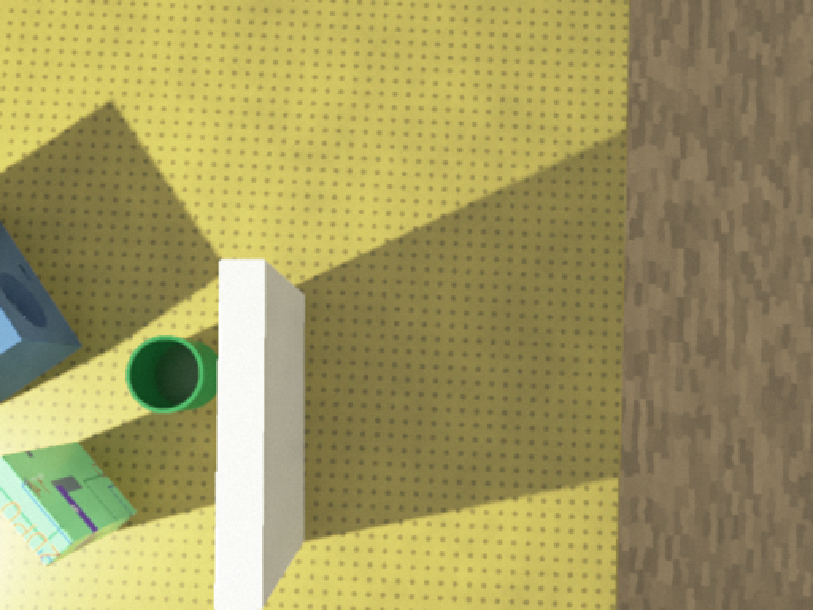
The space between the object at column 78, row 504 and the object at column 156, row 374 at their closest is 5.8cm.
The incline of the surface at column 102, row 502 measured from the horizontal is 90°.
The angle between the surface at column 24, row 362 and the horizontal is 90°.
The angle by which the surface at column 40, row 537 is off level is 0°.
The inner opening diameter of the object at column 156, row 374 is 4.1cm.
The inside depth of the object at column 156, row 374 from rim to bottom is 4.7cm.
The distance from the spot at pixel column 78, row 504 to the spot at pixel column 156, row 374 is 9.7cm.
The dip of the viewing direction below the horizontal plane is 84°.
